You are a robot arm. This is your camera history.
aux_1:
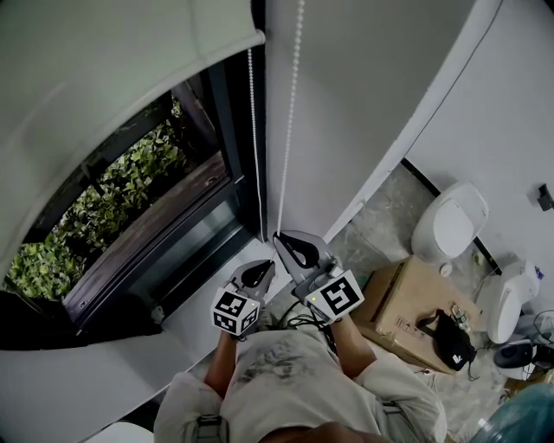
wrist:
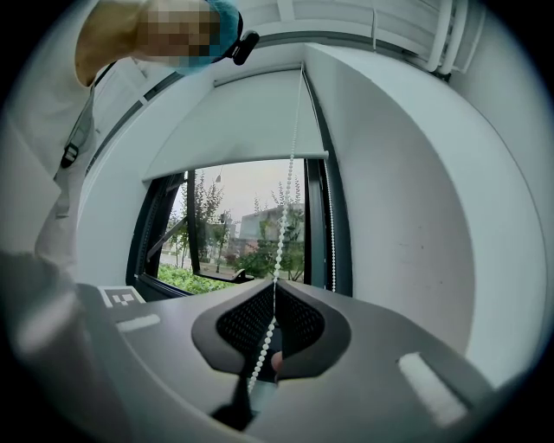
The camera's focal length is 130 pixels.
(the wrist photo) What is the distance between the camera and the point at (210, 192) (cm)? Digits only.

63.0

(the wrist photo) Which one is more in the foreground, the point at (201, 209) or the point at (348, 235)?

point at (348, 235)

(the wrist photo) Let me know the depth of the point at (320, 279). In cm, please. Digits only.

27.5

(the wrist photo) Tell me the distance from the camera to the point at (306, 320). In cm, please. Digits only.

6.5

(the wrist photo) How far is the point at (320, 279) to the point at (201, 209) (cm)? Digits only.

64.8

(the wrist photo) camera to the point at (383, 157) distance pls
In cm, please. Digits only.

12.6

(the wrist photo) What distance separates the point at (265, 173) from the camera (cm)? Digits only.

60.9

